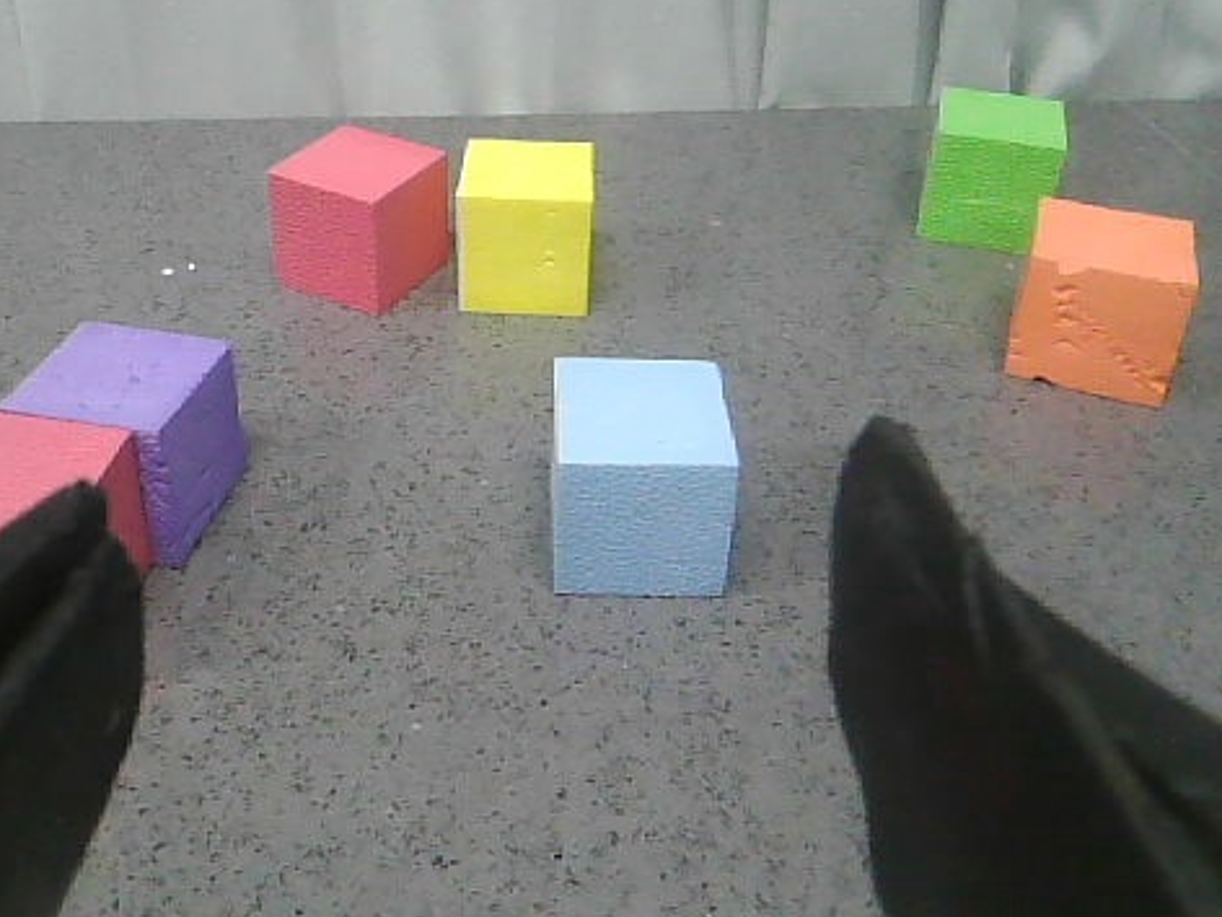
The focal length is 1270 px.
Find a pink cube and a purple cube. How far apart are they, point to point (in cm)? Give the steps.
Pink cube: pixel (361, 200), depth ≈ 55.8 cm
Purple cube: pixel (164, 384), depth ≈ 44.0 cm
Difference across the image ≈ 9.1 cm
Depth difference = 55.8 - 44.0 = 11.8 cm
Straight-line distance = √(difference across the image² + depth difference²) = √(9.1² + 11.8²) = 14.9 cm
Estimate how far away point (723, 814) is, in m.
0.37
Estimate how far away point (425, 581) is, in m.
0.45
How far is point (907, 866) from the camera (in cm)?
9.8
